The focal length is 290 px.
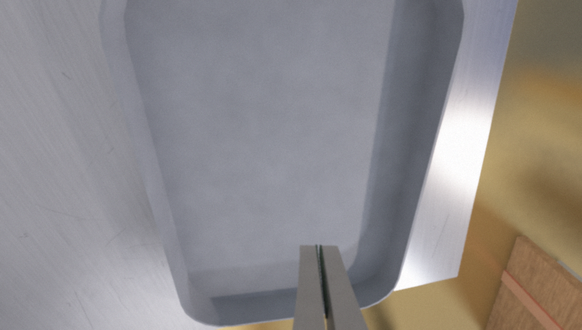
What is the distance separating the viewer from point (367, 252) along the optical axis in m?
0.31

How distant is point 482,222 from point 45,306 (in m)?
1.62

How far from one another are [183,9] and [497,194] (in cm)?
154.5

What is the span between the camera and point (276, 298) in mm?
318

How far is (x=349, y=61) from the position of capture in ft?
0.68

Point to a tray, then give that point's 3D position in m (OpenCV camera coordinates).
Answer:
[281,137], at (-0.007, -0.022, 0.230)

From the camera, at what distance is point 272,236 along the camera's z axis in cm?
27.9

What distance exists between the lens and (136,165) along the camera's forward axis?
22.8 cm

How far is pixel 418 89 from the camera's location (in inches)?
8.87

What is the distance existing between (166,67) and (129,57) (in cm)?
2.2

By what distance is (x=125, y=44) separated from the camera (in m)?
0.18

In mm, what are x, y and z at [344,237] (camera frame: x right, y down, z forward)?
(54, 73, 293)

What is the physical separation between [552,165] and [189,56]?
5.374 feet

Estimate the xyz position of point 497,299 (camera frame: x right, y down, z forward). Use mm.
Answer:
(1231, 798, 1729)

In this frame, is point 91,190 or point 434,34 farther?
point 91,190

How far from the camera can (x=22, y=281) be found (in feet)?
0.89

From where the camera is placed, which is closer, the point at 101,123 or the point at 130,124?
the point at 130,124
